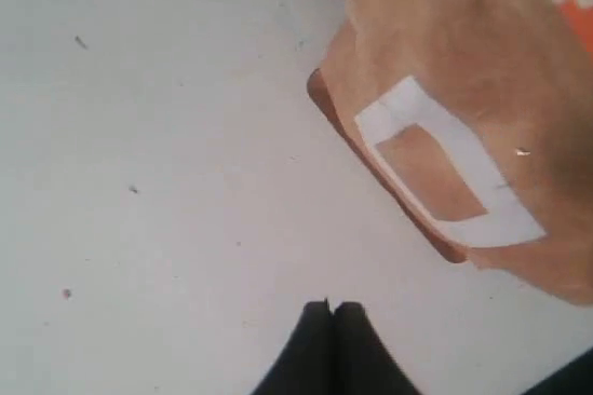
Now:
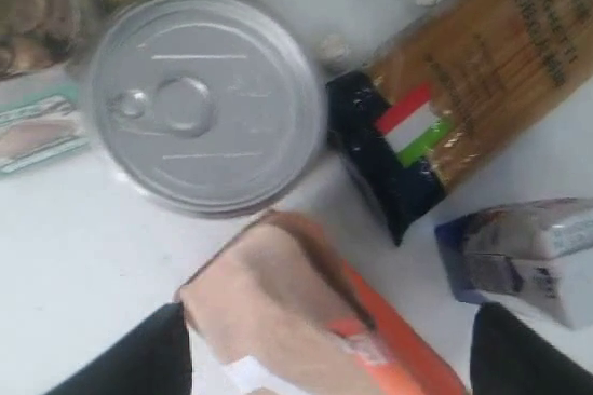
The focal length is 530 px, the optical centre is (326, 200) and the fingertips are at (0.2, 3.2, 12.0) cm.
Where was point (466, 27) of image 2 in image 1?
out of view
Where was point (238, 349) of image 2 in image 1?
[396, 70]
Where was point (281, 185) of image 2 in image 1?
out of view
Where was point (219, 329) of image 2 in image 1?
[381, 45]
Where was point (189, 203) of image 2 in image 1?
out of view
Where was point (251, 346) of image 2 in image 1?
[412, 61]
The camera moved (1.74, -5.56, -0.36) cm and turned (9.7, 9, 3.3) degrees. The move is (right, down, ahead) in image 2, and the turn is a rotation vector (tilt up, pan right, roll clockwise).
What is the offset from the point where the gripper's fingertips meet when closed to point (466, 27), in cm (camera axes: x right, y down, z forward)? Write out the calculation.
Match in image 1: out of view, so can't triangulate
Depth ≈ 28.5 cm
Right of the camera ≈ 7.4 cm
Down from the camera ≈ -9.2 cm
Offset = (right, down, depth) - fingertips = (7.4, -9.2, 28.5) - (0.2, 3.2, 12.0) = (7.2, -12.4, 16.5) cm
Between the fingers? no
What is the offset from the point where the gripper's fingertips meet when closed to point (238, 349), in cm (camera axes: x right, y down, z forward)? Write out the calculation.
Match in image 1: (396, 70)
Lens distortion: small
Without the rotation = (396, 70) rotated by (-9.7, -9, -3.3) degrees = (307, 162)
Parallax in y = 162 - 349 = -187 px
Pixels from centre = 162 - 200 = -38 px
Depth = (focal length × move down - pixels from centre × move ahead) / parallax = (530 × (-5.56) - (-38) × (-0.36)) / (-187) = (-2946.8 - 13.68) / (-187) = -2960.48 / (-187) = 15.8 cm
Right of the camera = (x - centre x) × depth / focal length = (238 - 326) × 15.8 / 530 = -2.6 cm
Down from the camera = (y - centre y) × depth / focal length = (349 - 200) × 15.8 / 530 = 4.4 cm
Offset = (right, down, depth) - fingertips = (-2.6, 4.4, 15.8) - (0.2, 3.2, 12.0) = (-2.8, 1.2, 3.8) cm
Between the fingers? no
